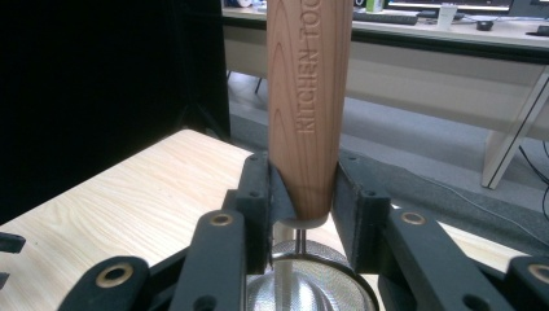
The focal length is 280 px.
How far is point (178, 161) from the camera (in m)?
0.63
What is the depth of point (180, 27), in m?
1.39
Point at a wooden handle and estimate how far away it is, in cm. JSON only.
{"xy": [307, 22], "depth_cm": 7.6}
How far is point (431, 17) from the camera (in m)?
1.69
